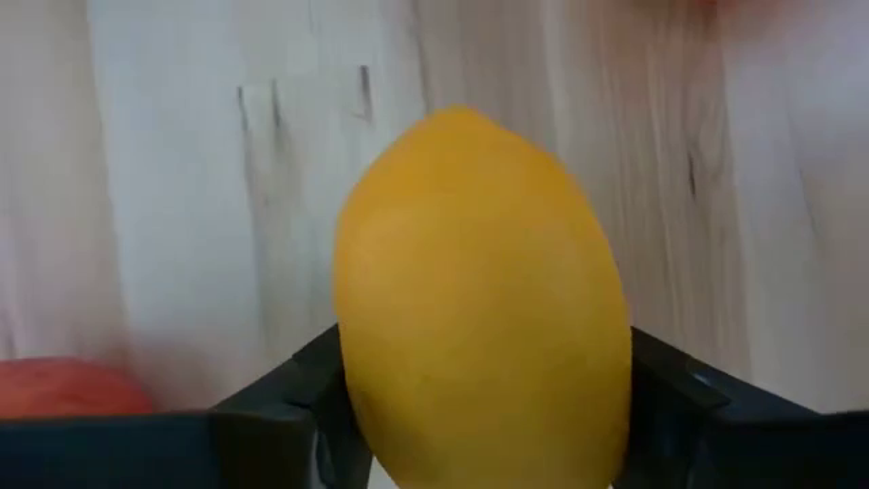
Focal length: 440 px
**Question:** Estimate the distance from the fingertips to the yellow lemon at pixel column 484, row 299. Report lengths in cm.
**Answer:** 4.5 cm

